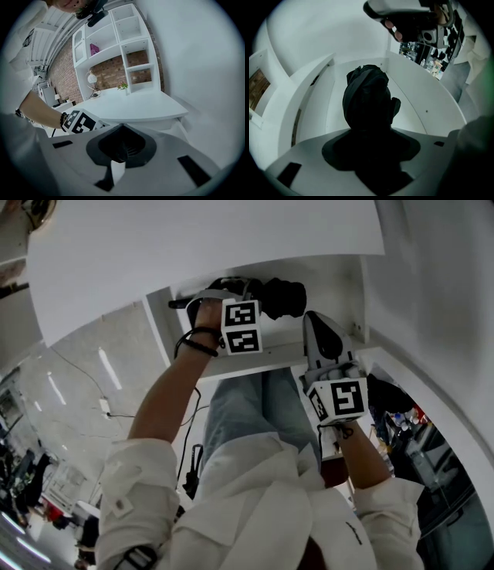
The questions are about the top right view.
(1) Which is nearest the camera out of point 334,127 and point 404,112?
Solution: point 334,127
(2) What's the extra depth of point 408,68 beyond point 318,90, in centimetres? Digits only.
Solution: 5.9
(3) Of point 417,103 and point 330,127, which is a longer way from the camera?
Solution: point 417,103
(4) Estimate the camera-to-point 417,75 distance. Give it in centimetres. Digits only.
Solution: 28.3
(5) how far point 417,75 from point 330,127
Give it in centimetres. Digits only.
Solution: 58.6
